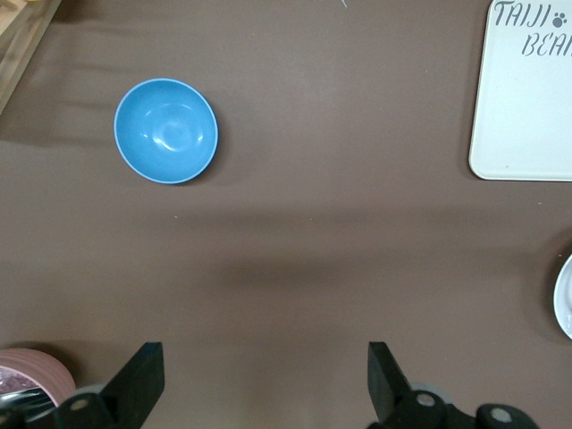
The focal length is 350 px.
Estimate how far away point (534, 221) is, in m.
0.547
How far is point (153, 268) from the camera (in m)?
0.545
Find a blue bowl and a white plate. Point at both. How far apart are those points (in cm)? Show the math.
Blue bowl: pixel (165, 122), depth ≈ 48.7 cm
White plate: pixel (521, 142), depth ≈ 52.0 cm
Gap in the image plane ≈ 52.7 cm
Depth gap = 52.0 − 48.7 = 3.3 cm
Straight-line distance = √(gap in the image plane² + depth gap²) = √(52.7² + 3.3²) = 52.8 cm
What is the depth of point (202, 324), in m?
0.568
